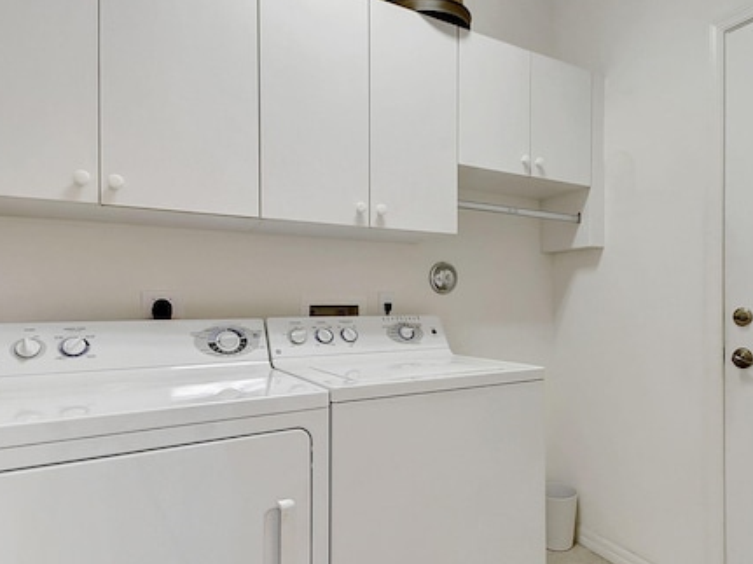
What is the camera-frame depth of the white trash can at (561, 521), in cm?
238.1
